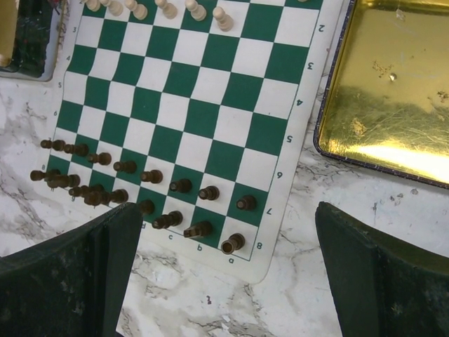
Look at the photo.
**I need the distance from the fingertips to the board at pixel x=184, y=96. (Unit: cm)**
22.0

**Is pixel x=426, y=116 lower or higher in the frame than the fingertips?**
higher

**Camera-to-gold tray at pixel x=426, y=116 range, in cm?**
26.1

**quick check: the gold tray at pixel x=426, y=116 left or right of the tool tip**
right

